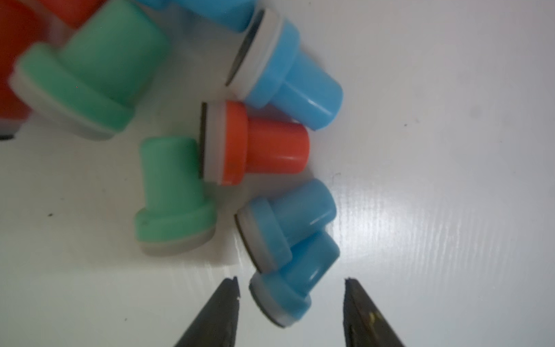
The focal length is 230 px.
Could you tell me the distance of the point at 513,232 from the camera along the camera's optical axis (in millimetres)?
118

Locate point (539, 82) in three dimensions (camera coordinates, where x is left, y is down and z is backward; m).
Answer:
(-0.115, -0.038, -0.091)

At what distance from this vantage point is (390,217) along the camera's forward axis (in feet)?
0.358

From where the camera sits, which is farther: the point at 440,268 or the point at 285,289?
the point at 440,268

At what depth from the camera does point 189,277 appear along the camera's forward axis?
112mm

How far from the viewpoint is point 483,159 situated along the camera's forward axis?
0.102 meters

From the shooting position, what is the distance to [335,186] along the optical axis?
10.1 centimetres

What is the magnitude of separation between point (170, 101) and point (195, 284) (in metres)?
0.079

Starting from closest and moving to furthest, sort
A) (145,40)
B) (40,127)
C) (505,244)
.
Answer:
(145,40) < (40,127) < (505,244)

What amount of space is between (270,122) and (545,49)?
0.120m

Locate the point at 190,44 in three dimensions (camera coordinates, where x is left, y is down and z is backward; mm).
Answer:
(30, -42, -79)

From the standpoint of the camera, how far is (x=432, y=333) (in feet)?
0.460

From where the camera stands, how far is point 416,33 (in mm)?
81

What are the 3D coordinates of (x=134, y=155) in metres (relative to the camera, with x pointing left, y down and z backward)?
(0.055, -0.007, -0.091)

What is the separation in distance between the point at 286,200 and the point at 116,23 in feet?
0.236

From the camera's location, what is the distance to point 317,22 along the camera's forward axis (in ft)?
0.256

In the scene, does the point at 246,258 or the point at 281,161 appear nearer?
the point at 281,161

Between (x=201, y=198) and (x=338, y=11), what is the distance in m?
0.079

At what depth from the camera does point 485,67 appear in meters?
0.087

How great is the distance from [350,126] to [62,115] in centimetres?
9.0

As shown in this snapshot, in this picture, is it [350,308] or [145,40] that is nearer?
[145,40]

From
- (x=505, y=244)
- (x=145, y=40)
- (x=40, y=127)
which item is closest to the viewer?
(x=145, y=40)
